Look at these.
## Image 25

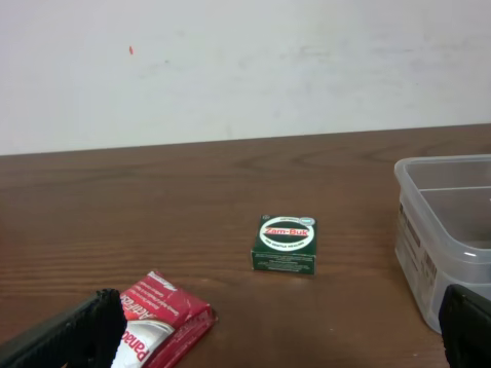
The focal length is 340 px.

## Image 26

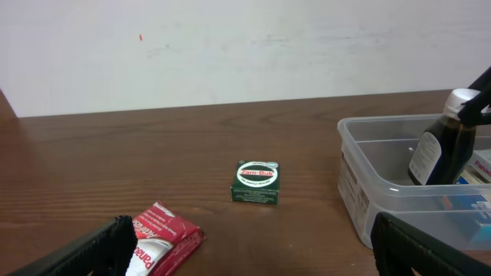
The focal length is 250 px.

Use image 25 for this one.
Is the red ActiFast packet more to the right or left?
left
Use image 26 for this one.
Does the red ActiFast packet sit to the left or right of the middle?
left
